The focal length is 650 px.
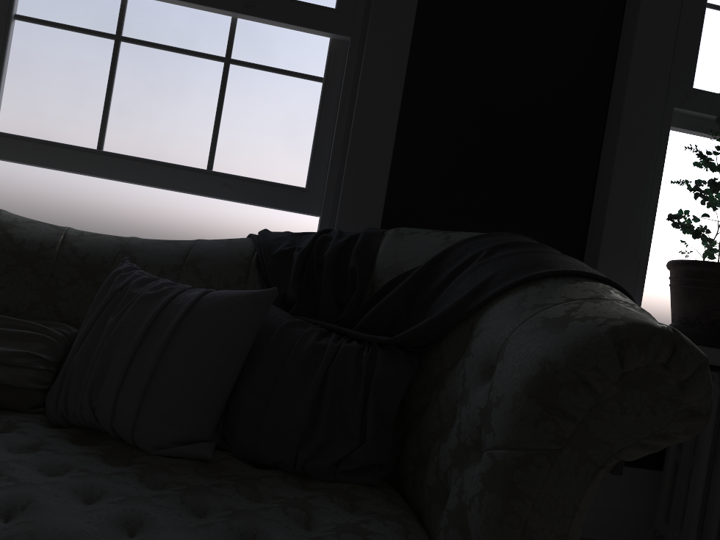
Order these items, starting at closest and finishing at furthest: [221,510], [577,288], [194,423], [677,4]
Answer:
[221,510]
[577,288]
[194,423]
[677,4]

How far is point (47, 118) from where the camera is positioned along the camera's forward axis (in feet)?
8.36

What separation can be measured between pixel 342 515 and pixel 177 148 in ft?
5.80

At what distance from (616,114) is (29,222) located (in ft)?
7.60

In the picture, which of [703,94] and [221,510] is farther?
[703,94]

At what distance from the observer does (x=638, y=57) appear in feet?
9.05

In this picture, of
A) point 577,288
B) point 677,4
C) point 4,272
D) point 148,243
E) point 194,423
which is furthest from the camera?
point 677,4

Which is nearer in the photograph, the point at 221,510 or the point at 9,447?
the point at 221,510

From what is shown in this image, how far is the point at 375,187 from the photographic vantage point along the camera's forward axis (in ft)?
8.55

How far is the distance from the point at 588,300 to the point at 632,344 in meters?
0.23

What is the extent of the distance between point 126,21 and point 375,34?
982 mm

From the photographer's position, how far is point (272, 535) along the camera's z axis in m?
1.18

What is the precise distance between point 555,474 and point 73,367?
3.96 ft

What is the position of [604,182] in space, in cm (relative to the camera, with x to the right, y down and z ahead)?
(104, -37, 280)

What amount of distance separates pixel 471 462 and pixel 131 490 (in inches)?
26.3

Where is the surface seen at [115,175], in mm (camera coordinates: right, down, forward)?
(-955, -370, 2554)

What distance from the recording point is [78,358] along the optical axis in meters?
1.65

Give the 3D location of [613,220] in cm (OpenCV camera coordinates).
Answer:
(106, -21, 274)

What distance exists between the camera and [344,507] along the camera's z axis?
1411 mm

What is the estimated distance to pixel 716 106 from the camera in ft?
9.30

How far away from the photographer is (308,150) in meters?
2.68

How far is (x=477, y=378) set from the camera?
1380 millimetres
